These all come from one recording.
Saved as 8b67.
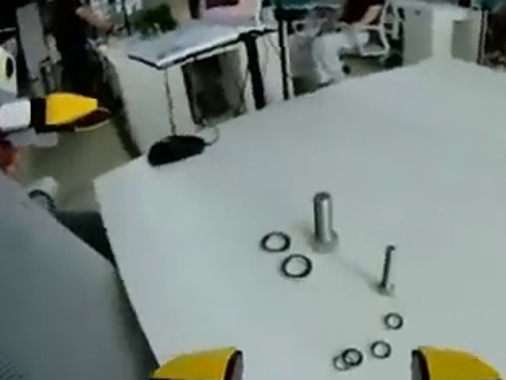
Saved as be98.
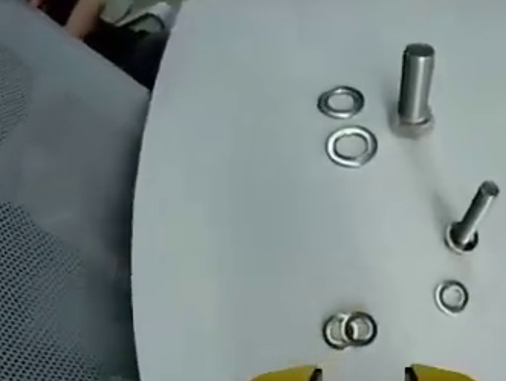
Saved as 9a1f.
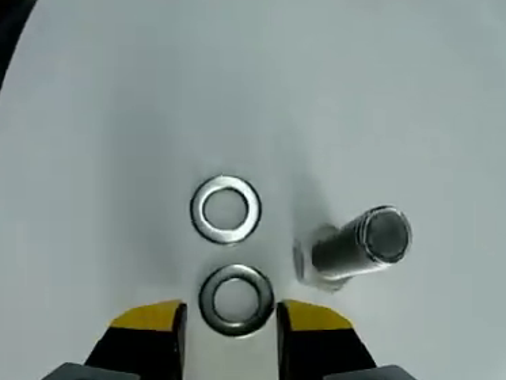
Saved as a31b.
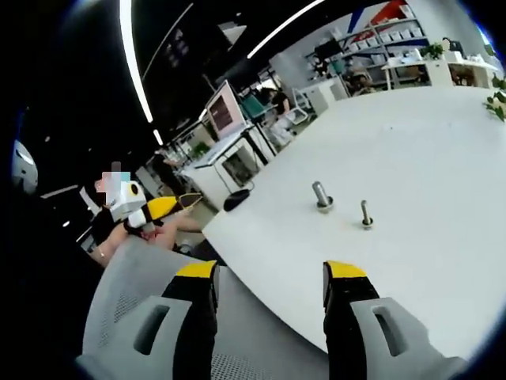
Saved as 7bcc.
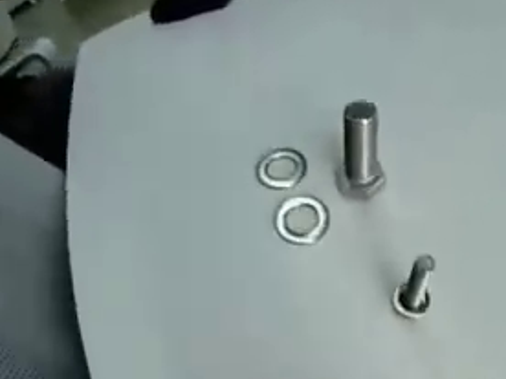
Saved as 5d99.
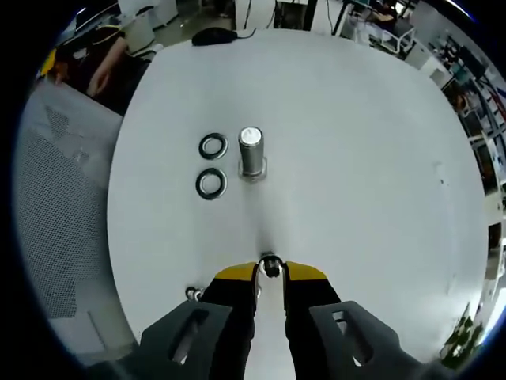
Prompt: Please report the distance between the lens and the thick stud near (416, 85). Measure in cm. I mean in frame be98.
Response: Approximately 17 centimeters.

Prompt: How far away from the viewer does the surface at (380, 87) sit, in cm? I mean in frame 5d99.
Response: The depth is 25 centimeters.

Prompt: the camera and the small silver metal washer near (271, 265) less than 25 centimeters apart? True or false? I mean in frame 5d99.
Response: True

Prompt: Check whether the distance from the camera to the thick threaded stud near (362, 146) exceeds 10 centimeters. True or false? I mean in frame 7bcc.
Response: True

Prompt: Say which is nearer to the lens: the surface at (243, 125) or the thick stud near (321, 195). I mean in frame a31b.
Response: Pretty sure it's the thick stud near (321, 195).

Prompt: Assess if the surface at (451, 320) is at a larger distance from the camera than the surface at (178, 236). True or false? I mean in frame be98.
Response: False

